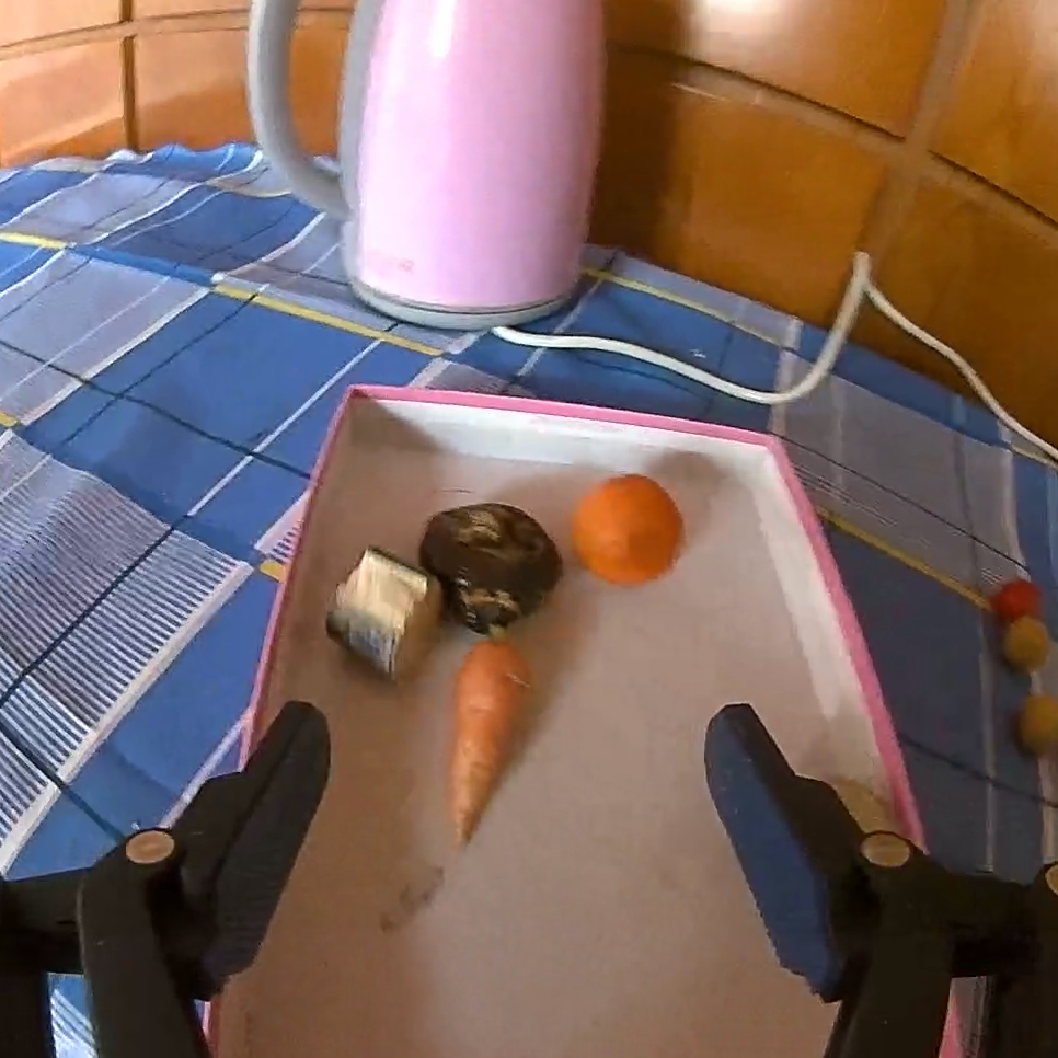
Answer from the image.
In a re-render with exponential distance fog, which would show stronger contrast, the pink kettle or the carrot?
The carrot.
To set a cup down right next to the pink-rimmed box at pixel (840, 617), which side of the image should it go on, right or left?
Right.
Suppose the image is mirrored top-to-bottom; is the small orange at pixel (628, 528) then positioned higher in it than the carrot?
No.
